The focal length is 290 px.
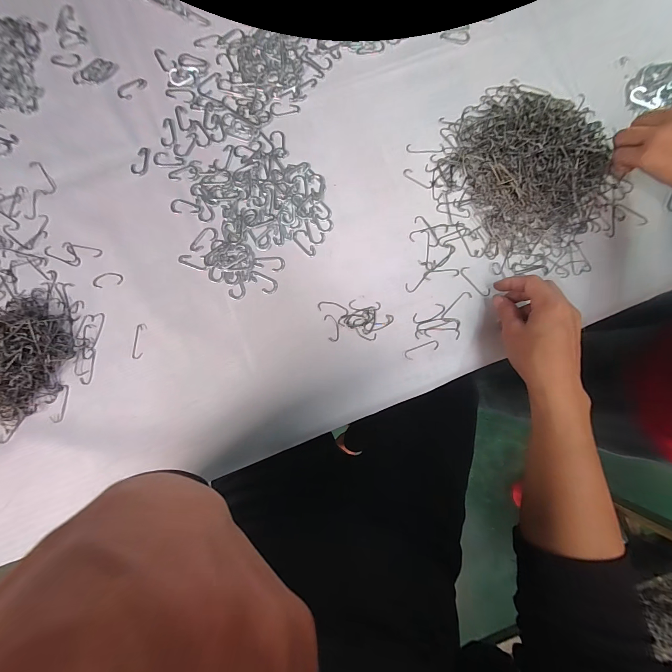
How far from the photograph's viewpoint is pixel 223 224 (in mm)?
344

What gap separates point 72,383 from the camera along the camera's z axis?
0.325 meters

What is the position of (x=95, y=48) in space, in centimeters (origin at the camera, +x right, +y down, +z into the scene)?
(-30.1, -35.8, 36.2)

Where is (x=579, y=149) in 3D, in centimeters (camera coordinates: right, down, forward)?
(27.4, -21.0, 32.8)

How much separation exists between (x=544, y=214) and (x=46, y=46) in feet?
2.111

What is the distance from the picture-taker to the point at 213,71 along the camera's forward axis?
362mm

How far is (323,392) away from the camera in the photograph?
12.98 inches

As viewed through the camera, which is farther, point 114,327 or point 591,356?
point 591,356

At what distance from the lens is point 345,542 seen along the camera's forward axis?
339mm

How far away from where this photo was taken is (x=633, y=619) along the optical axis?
0.703 feet

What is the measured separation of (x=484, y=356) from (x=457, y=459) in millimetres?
205

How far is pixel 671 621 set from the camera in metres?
0.637

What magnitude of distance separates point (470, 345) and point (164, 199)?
1.315 ft

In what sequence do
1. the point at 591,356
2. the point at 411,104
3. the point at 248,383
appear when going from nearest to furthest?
1. the point at 248,383
2. the point at 411,104
3. the point at 591,356

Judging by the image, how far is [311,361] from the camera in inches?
13.11

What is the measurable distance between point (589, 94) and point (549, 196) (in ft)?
0.525

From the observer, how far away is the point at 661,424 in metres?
0.361

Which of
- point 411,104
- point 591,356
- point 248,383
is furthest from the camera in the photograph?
point 591,356

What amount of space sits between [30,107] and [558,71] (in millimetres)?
655

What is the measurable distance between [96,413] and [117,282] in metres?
0.150

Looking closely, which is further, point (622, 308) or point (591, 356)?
point (591, 356)

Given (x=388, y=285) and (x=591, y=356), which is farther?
(x=591, y=356)

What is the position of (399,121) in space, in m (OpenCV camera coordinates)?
(0.080, -0.268, 0.363)
